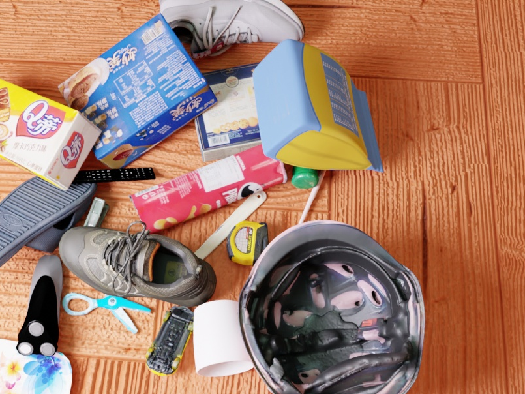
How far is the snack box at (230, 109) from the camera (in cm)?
97.4
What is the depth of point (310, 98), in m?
0.850
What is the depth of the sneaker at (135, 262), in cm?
82.6
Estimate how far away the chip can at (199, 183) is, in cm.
91.4
